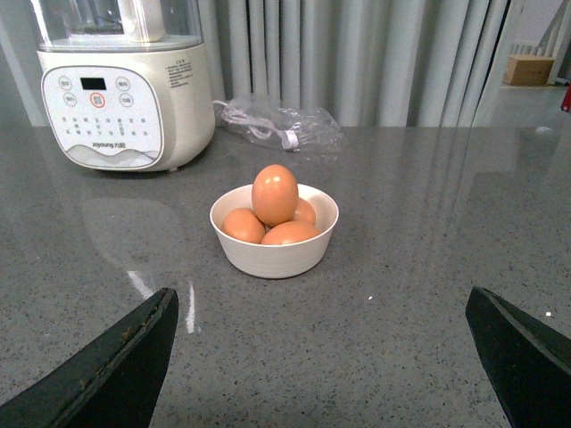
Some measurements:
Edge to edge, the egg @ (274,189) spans 4.2 centimeters.
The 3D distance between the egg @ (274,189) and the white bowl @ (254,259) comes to 6.3 centimeters.
